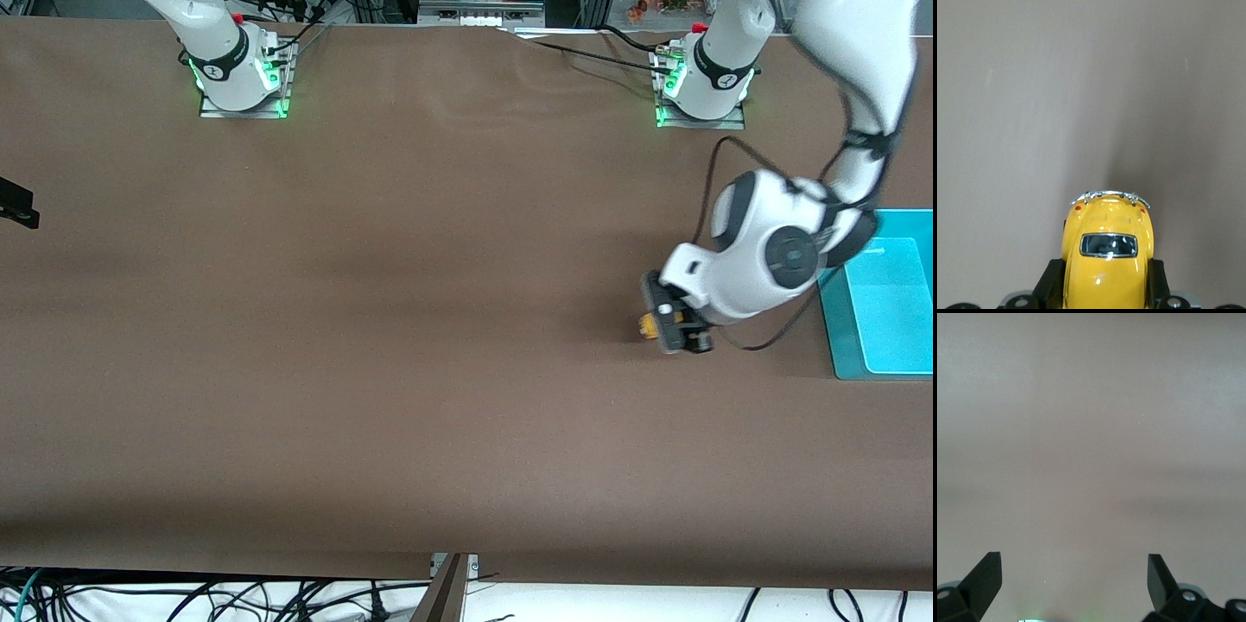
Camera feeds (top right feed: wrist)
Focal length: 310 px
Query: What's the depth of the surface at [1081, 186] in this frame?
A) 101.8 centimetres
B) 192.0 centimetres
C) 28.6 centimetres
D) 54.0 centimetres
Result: C)
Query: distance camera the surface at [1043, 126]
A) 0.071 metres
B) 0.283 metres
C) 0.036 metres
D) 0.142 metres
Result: B)
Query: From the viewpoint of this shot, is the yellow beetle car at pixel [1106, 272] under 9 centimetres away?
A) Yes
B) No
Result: B)
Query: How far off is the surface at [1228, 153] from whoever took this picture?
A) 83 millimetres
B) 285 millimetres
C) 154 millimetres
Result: B)
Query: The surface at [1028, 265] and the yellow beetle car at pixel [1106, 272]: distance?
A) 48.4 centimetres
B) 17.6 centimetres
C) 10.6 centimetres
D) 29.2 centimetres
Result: B)
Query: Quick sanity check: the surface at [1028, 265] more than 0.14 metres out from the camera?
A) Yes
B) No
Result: A)
